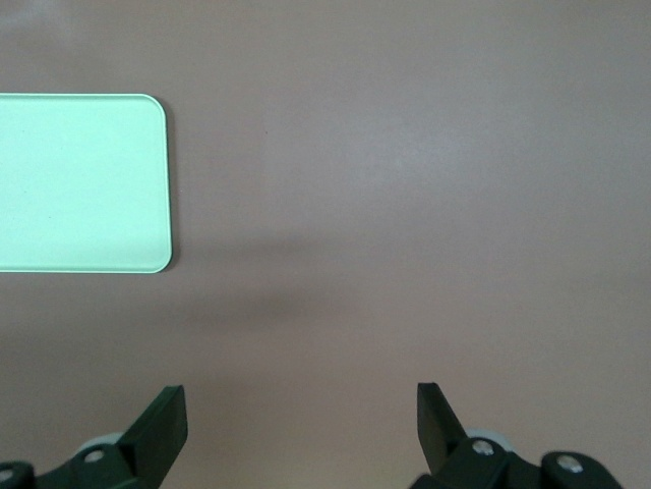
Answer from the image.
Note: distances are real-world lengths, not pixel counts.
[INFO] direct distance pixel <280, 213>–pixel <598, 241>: 48.5 centimeters.
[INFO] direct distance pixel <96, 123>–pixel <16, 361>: 41.1 centimeters.
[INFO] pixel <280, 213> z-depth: 59.8 centimeters.
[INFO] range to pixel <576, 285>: 60.3 centimeters.
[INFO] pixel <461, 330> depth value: 61.7 centimeters.
